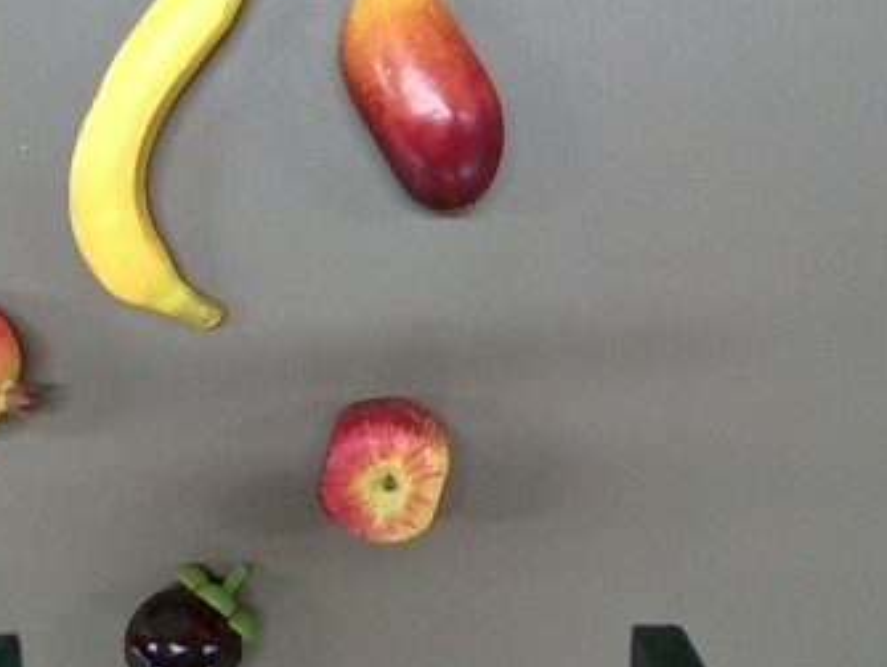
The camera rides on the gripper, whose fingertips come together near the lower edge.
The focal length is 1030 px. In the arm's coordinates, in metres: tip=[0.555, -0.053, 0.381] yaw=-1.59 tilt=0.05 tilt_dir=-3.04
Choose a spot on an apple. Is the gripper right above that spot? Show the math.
Apple: pixel (386, 453)
Spot straight below the gripper: (375, 278)
Error right in the picture ≈ 0.005 m
Error up in the picture ≈ -0.076 m
Picture right, in the arm's axes = (cos(yaw), sin(yaw)) = (cos(-1.59), sin(-1.59)) = (-0.019, -1.000)
Picture up, in the arm's axes = (-sin(yaw), cos(yaw)) = (1.000, -0.019)
Move = error right × picture right + error up × picture up = 0.005 × (-0.019, -1.000) + (-0.076) × (1.000, -0.019) = (-0.076, -0.004) m
Goal = tip + move = (0.555, -0.053) + (-0.076, -0.004) = (0.479, -0.057) m
Length of the move = √((-0.076)² + (-0.004)²) = 0.076 m
Lined up (within 0.02 m)? 0.076 ≥ 0.02, so no
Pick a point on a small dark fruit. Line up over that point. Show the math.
Small dark fruit: pixel (187, 636)
Spot straight below the gripper: (375, 278)
Error right in the picture ≈ -0.098 m
Error up in the picture ≈ -0.175 m
Picture right, in the arm's axes = (cos(yaw), sin(yaw)) = (cos(-1.59), sin(-1.59)) = (-0.019, -1.000)
Picture up, in the arm's axes = (-sin(yaw), cos(yaw)) = (1.000, -0.019)
Move = error right × picture right + error up × picture up = -0.098 × (-0.019, -1.000) + (-0.175) × (1.000, -0.019) = (-0.173, 0.101) m
Goal = tip + move = (0.555, -0.053) + (-0.173, 0.101) = (0.382, 0.048) m
Length of the move = √((-0.173)² + 0.101²) = 0.200 m
Lined up already (within 0.02 m)? 0.200 ≥ 0.02, so no
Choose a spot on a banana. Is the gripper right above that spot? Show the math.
Banana: pixel (192, 11)
Spot straight below the gripper: (375, 278)
Error right in the picture ≈ -0.086 m
Error up in the picture ≈ 0.136 m
Picture right, in the arm's axes = (cos(yaw), sin(yaw)) = (cos(-1.59), sin(-1.59)) = (-0.019, -1.000)
Picture up, in the arm's axes = (-sin(yaw), cos(yaw)) = (1.000, -0.019)
Move = error right × picture right + error up × picture up = -0.086 × (-0.019, -1.000) + 0.136 × (1.000, -0.019) = (0.138, 0.083) m
Goal = tip + move = (0.555, -0.053) + (0.138, 0.083) = (0.693, 0.030) m
Length of the move = √(0.138² + 0.083²) = 0.161 m
Lined up (within 0.02 m)? 0.161 ≥ 0.02, so no
